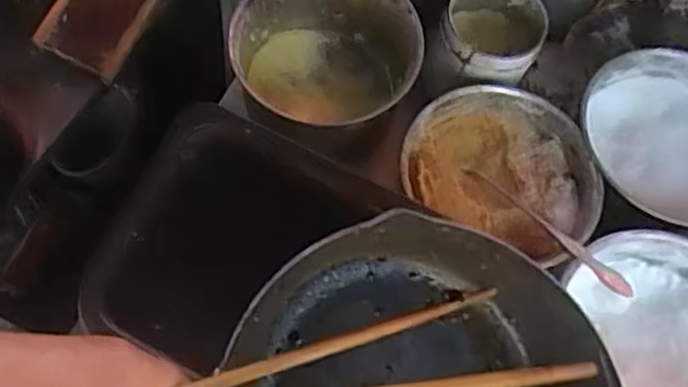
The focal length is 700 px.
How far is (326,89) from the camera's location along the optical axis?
25.31 inches

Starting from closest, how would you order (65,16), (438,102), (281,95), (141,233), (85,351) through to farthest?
(85,351) → (141,233) → (438,102) → (281,95) → (65,16)

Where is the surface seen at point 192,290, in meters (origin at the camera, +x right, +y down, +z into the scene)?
(-0.103, 0.065, 0.472)

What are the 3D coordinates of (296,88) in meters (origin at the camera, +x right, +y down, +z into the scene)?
(-0.045, -0.098, 0.644)

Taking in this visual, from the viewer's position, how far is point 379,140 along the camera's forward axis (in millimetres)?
566

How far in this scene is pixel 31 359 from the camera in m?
0.29

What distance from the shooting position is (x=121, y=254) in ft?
1.51

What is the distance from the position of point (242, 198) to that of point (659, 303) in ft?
1.05

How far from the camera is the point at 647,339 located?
55.5cm

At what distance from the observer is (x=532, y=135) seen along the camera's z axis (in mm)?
584

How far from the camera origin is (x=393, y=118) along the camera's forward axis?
22.23 inches

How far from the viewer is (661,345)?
0.55 metres

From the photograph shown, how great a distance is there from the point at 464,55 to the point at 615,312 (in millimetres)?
223

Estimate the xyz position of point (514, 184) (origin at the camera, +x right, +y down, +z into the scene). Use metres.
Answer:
(0.131, -0.009, 0.577)

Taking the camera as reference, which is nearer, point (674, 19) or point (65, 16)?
point (674, 19)

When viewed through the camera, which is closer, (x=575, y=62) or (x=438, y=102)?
(x=438, y=102)

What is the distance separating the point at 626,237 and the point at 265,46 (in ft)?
1.08

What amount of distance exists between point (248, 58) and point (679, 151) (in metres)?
0.36

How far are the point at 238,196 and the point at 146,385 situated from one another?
181 mm

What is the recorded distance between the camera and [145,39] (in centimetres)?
79.8

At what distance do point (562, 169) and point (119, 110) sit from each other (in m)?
0.60

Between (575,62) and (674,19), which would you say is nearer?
(674,19)

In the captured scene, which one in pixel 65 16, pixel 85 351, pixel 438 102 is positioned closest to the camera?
pixel 85 351
